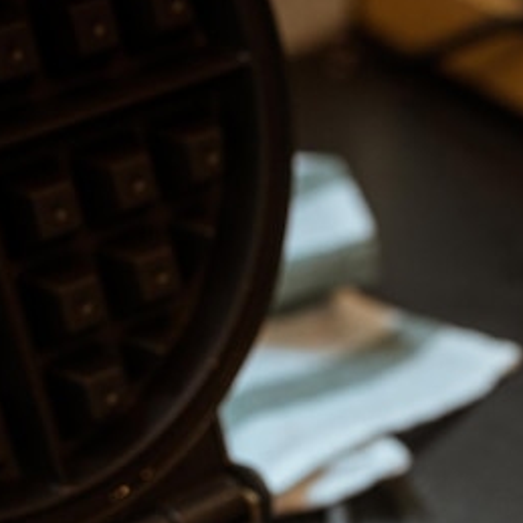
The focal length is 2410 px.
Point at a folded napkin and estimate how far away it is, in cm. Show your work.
Pixel: (344, 360)
Opposite edges: (336, 501), (344, 166)
Span in the image = √((344 − 336)² + (501 − 166)²) = 335 px
Real span ≈ 12.7 cm
Depth = focal length × real span / span in the image = 2410 × 12.7 / 335 = 91.4 cm
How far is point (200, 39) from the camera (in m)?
0.670
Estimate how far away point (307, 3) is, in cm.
116.4
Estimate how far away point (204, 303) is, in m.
0.695
